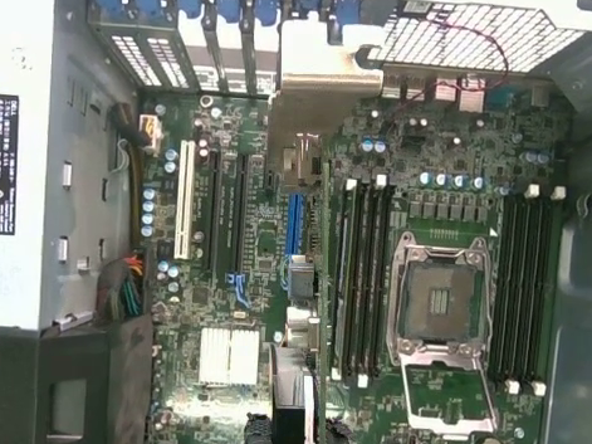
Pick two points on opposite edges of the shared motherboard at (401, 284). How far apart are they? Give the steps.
Physical size ≈ 31.0 cm
Endpoints: (145, 287), (552, 283)
Size in the image = sqrt((552 - 145)^2 + (287 - 283)^2) = 407 px
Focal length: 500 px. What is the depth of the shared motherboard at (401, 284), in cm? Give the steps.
Distance from the camera = focal length * physical size / size in the image = 500 * 31.0 / 407 = 38.1 cm
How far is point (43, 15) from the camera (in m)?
0.23
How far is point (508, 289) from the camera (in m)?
0.38
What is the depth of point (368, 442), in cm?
38.5
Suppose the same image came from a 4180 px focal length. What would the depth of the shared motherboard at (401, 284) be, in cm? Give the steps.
Distance from the camera = focal length * physical size / size in the image = 4180 * 31.0 / 407 = 318.4 cm
